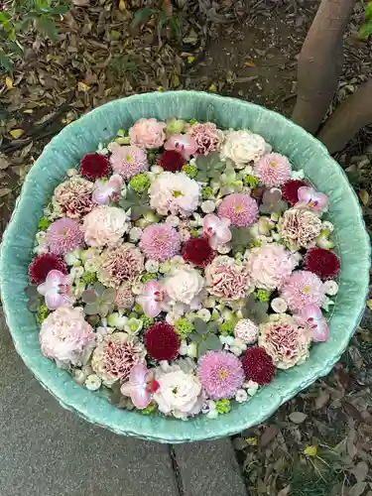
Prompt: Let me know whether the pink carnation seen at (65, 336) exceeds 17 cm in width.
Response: no

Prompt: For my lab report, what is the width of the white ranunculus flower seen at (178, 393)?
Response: 7 cm

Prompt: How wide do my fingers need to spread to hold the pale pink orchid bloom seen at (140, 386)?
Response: 5 cm

